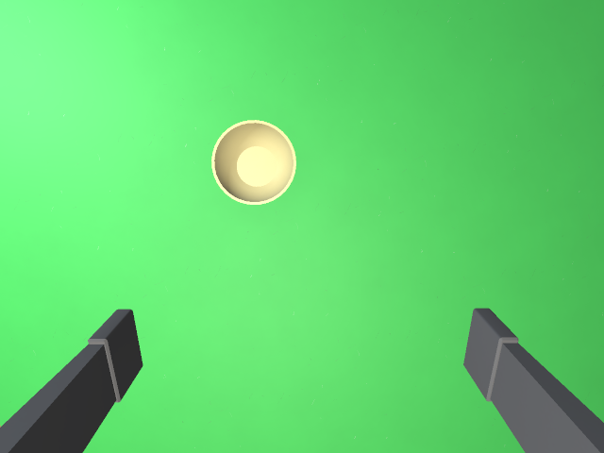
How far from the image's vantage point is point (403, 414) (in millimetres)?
415

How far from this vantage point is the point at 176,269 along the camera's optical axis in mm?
398

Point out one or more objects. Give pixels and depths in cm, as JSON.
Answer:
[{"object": "bowl", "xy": [254, 162], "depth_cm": 39.2}]

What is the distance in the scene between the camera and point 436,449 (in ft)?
1.37

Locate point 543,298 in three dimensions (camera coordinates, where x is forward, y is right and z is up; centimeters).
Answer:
(41.6, 29.8, -8.9)

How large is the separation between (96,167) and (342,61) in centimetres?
31.2

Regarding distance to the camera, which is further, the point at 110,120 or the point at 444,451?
the point at 444,451

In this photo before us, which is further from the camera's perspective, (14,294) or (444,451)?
(444,451)

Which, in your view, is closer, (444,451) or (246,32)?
(246,32)

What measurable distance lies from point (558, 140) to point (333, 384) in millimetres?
404

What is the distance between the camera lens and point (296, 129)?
39.7 cm

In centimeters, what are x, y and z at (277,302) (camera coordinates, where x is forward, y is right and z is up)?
(40.4, -2.9, -9.1)

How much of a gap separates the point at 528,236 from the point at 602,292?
0.12 meters

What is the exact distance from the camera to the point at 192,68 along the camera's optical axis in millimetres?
390

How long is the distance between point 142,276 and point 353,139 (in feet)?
0.98

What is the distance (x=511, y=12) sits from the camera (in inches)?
15.76

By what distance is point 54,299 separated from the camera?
395 mm

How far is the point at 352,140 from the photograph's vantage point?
1.311ft
